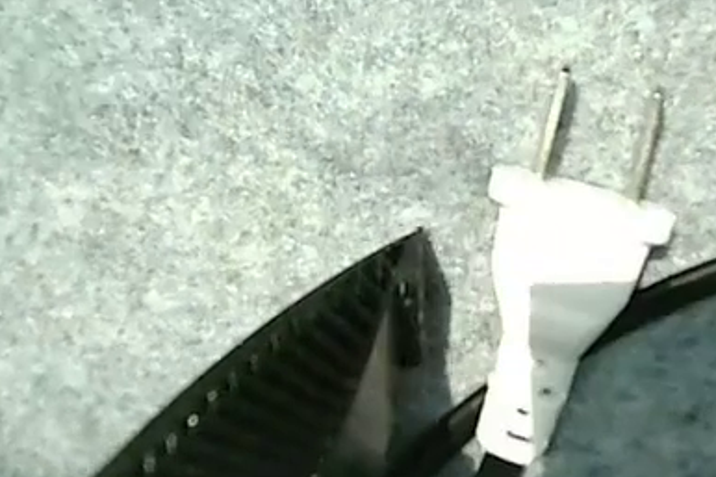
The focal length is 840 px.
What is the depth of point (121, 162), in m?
0.127
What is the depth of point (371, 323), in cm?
11.0
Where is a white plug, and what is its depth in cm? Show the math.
Position in the image: (574, 240)
Endpoints: (498, 229), (626, 304)
Apparent span = √((626 - 498)² + (304 - 229)²) = 148 px
Real span ≈ 2.1 cm
Depth = focal length · real span / apparent span = 840 · 2.1 / 148 = 11.9 cm
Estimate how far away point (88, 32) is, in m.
0.125
